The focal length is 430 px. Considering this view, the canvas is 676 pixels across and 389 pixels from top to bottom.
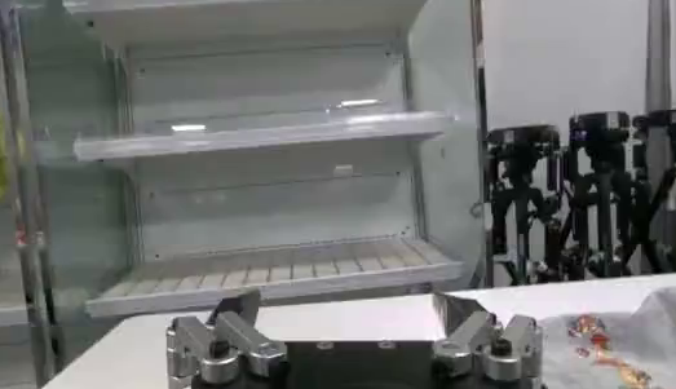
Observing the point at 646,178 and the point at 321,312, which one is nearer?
the point at 321,312

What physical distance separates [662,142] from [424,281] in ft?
3.189

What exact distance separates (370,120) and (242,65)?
56.1cm

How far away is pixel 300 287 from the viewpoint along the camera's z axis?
3.343ft

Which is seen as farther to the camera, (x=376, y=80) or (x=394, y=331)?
(x=376, y=80)

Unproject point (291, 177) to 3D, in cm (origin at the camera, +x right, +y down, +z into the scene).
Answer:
(-15.2, -5.4, 137.9)

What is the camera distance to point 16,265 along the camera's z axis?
129.1cm

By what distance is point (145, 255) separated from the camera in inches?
52.52

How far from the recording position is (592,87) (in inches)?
68.46

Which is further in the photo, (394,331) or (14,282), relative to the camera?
(14,282)

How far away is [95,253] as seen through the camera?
42.11 inches

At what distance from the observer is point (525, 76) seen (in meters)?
1.691

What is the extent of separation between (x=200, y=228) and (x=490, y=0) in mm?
1361

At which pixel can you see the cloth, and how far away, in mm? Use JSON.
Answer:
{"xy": [663, 341], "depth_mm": 376}

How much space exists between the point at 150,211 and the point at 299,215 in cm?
47.2

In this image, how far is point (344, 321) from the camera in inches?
23.59

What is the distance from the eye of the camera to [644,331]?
386mm

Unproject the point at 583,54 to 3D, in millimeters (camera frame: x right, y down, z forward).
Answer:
(973, -554, 1724)
